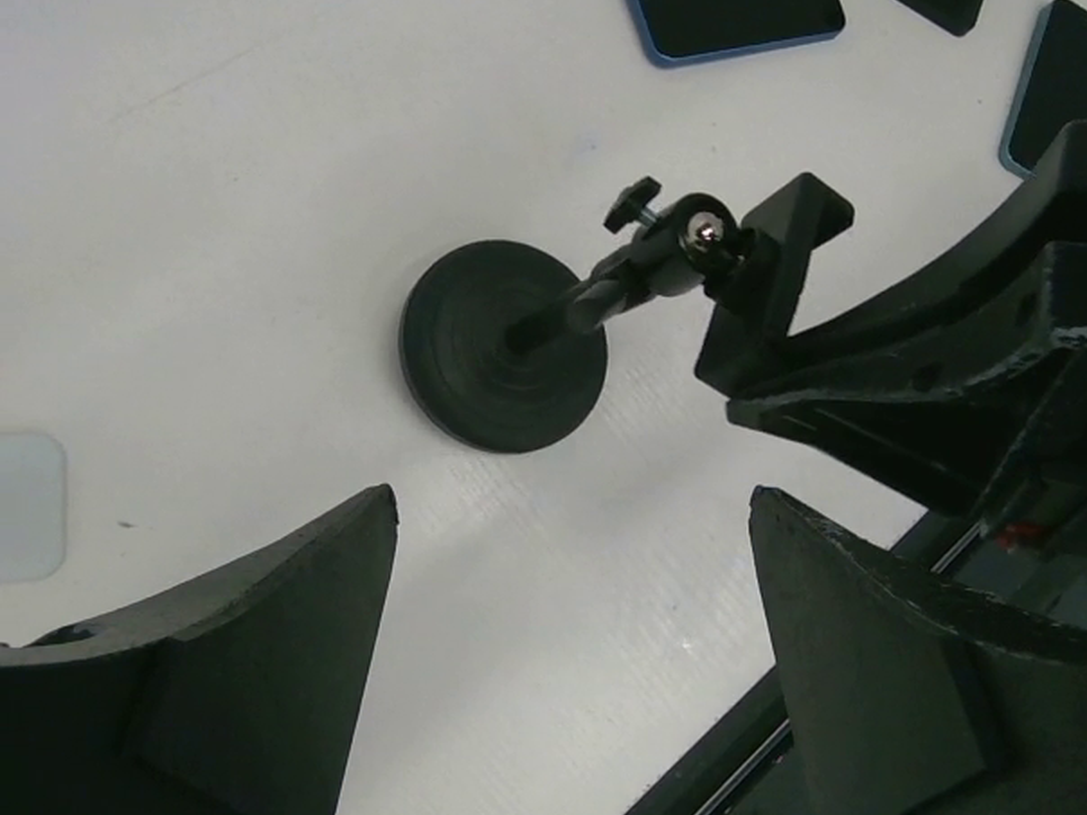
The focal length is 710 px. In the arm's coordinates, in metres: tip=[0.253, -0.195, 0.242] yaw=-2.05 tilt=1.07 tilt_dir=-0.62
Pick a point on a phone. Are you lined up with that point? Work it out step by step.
Phone: pixel (690, 18)
Going straight down, the gripper lands at: (467, 525)
Offset right in the picture ≈ 0.125 m
Offset up in the picture ≈ 0.311 m
Picture right, in the arm's axes = (cos(yaw), sin(yaw)) = (cos(-2.05), sin(-2.05)) = (-0.461, -0.887)
Picture up, in the arm's axes = (-sin(yaw), cos(yaw)) = (0.887, -0.461)
Move = offset right * picture right + offset up * picture up = 0.125 * (-0.461, -0.887) + 0.311 * (0.887, -0.461) = (0.218, -0.254) m
Goal = tip + move = (0.253, -0.195) + (0.218, -0.254) = (0.471, -0.449) m
Distance to move = sqrt(0.218^2 + (-0.254)^2) = 0.335 m
Lined up (within 0.02 m)? 0.335 >= 0.02, so no
